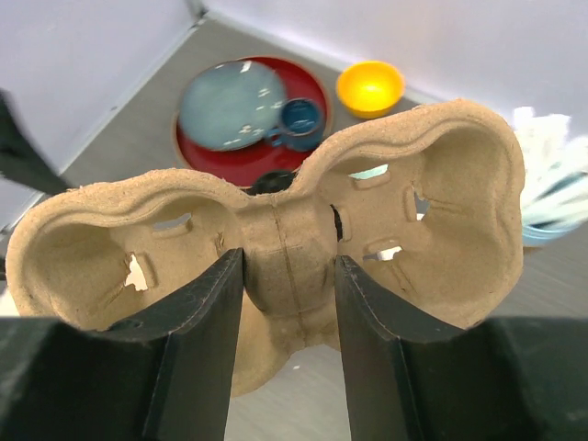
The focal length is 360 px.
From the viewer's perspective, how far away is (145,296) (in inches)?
7.01

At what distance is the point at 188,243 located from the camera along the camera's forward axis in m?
0.171

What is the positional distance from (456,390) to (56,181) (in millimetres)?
360

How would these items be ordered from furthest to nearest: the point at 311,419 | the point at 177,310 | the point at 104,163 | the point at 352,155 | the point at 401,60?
1. the point at 104,163
2. the point at 401,60
3. the point at 311,419
4. the point at 352,155
5. the point at 177,310

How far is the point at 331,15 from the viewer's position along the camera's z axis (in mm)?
664

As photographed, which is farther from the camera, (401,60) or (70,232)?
(401,60)

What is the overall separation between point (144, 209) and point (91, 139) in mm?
728

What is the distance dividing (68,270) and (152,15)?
0.808 metres

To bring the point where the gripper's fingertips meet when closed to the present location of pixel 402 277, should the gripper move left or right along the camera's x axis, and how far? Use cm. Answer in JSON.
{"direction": "right", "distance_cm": 5.5}

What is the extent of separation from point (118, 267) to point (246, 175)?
0.491m

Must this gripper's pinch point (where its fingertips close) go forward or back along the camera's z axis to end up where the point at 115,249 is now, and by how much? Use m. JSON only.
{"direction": "forward", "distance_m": 0.020}

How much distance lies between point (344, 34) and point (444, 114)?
636mm

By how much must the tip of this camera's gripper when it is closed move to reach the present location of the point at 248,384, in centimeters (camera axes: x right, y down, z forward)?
(-1.8, 5.5, 1.0)

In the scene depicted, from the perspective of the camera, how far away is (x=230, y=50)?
30.96 inches

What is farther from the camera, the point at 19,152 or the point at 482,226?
the point at 19,152

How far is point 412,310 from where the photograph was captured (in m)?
0.087

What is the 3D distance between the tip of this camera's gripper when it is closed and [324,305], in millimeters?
25

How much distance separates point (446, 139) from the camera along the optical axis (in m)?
0.152

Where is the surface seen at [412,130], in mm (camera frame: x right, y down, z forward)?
(43, -33, 132)

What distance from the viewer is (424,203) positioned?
18.0 centimetres

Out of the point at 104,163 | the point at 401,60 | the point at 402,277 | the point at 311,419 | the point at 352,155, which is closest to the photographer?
the point at 352,155

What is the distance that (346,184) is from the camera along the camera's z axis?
17.1 cm

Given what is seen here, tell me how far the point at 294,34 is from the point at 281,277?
2.434 feet

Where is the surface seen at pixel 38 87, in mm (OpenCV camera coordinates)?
(-473, -243, 654)

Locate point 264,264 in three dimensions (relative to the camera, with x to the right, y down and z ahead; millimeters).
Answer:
(-12, 17, 141)

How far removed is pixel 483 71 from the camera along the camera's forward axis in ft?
1.913

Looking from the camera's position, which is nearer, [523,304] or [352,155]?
[352,155]
